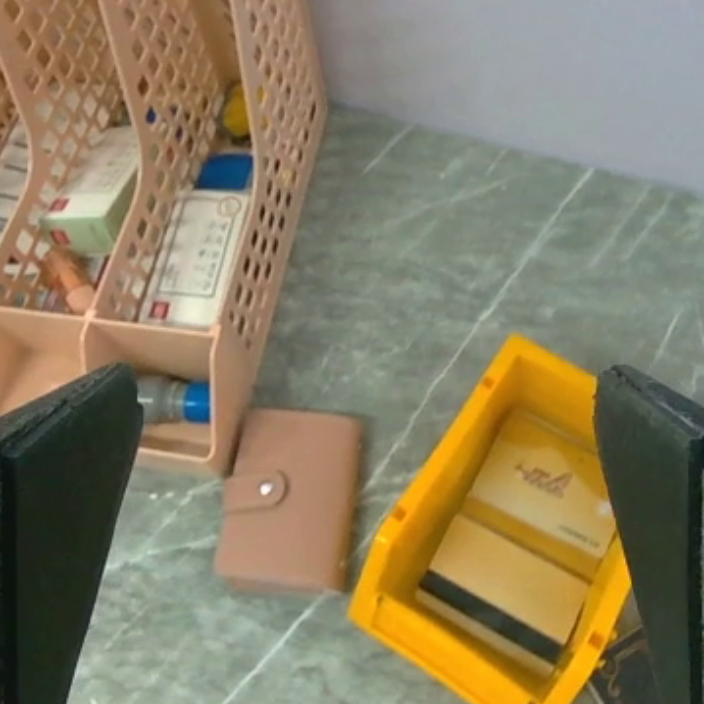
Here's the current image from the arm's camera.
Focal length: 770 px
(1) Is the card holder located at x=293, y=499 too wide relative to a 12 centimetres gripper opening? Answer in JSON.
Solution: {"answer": false}
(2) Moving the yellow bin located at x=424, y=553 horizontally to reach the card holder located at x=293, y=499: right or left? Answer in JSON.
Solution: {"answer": "left"}
